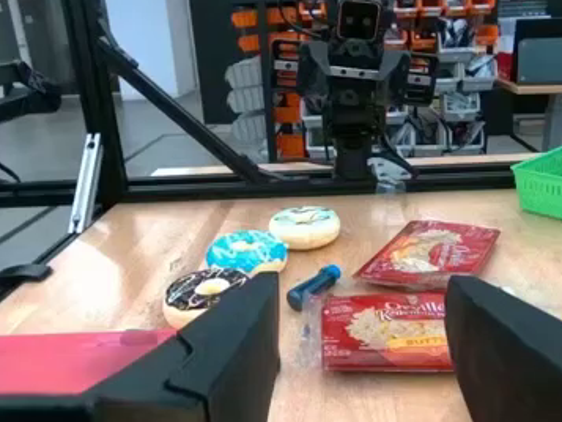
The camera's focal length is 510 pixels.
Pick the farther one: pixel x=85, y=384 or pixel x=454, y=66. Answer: Pixel x=454, y=66.
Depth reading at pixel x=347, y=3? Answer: 0.55 metres.
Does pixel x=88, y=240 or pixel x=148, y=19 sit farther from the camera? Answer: Pixel x=148, y=19.
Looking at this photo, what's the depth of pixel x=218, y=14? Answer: 4.45 metres.
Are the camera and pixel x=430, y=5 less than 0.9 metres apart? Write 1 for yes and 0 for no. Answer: 0
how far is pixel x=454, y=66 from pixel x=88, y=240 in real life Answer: 1.88 metres.
